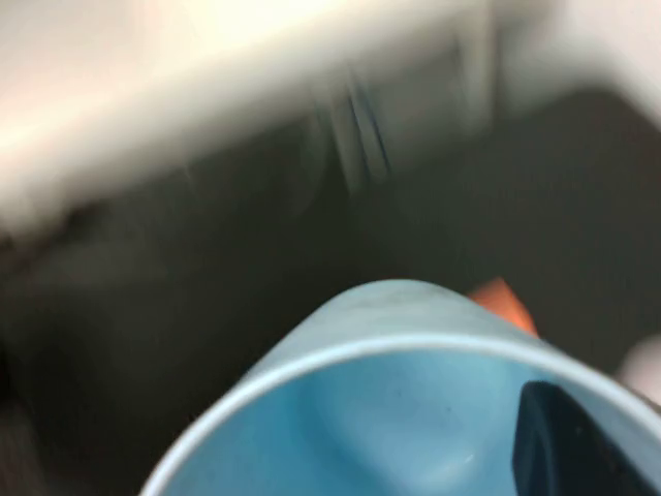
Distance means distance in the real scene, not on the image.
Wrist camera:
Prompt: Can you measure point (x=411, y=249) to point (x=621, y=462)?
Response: 0.455 metres

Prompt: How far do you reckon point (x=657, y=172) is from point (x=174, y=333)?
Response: 0.437 metres

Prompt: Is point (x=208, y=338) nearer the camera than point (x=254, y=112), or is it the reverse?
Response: point (x=208, y=338)

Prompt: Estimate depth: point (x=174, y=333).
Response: 0.525 metres

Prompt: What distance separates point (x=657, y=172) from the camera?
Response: 0.545 metres

